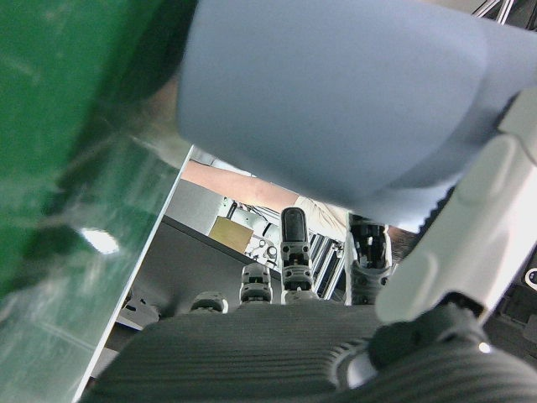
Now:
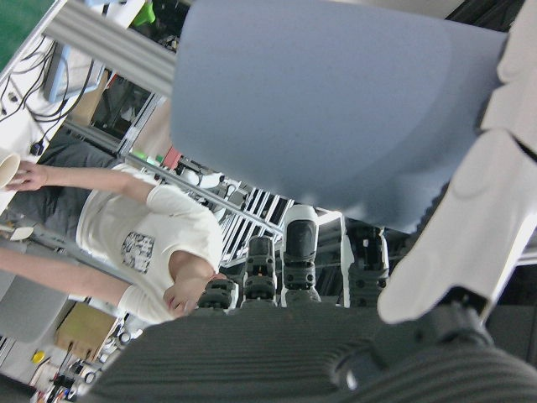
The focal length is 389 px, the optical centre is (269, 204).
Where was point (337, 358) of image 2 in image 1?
on the gripper
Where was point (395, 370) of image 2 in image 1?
on the gripper
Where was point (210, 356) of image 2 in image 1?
on the gripper
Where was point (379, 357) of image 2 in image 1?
on the gripper
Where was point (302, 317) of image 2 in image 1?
on the gripper
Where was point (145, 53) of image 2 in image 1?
out of view
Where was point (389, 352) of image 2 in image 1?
on the gripper
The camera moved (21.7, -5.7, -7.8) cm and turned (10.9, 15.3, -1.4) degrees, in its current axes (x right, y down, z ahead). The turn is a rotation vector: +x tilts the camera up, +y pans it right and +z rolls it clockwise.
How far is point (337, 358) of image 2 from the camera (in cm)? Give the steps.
Match in image 1: it moves with the camera, so can't triangulate
Estimated depth ~ 9.1 cm
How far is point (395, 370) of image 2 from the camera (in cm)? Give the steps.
Match in image 1: it moves with the camera, so can't triangulate
Estimated depth ~ 7.3 cm
